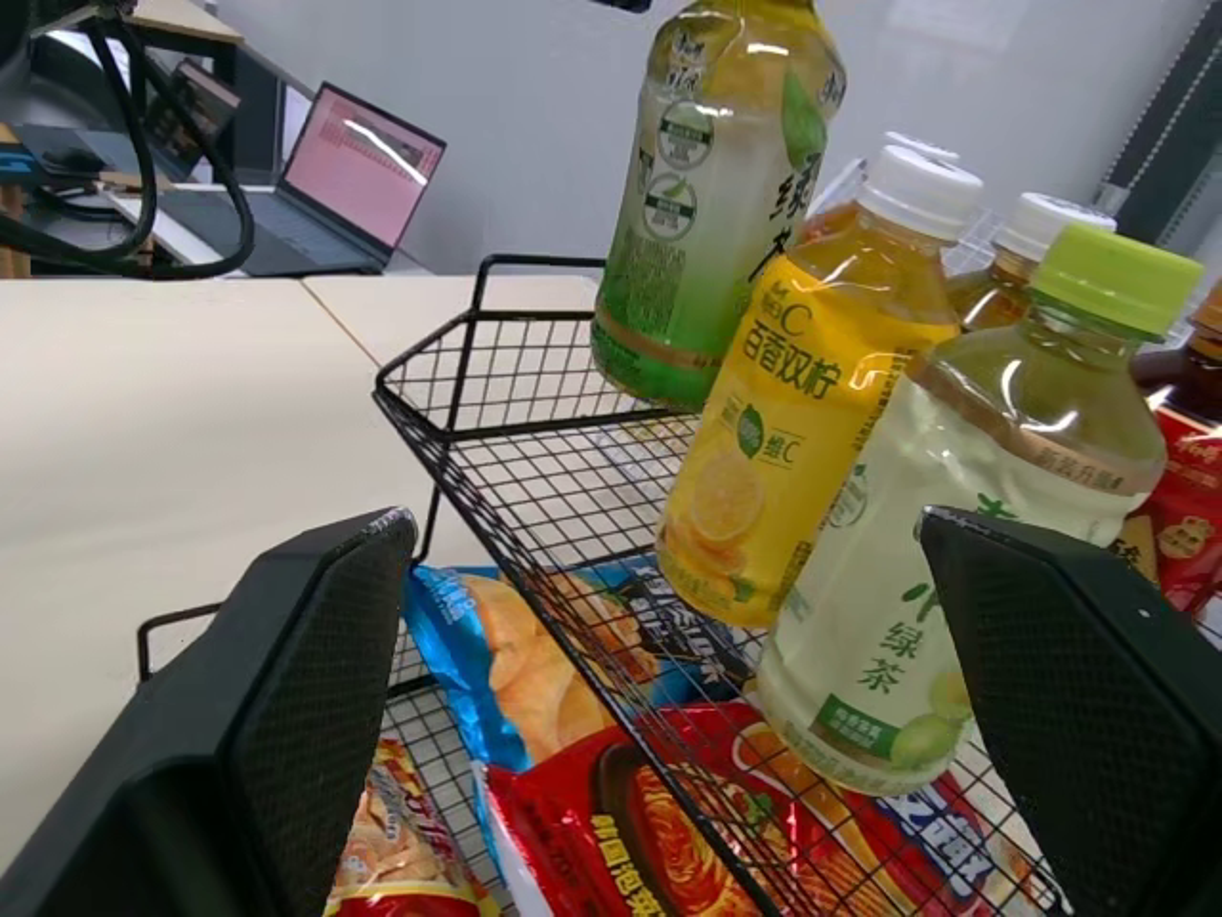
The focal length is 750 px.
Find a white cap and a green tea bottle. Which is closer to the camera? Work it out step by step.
White cap: at (927, 195), depth: about 20.1 cm
Green tea bottle: at (745, 77), depth: about 22.4 cm
Compare the depths: 20.1 < 22.4
Answer: white cap
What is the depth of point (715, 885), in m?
0.25
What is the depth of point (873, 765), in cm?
22.9
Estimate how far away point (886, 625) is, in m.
0.19
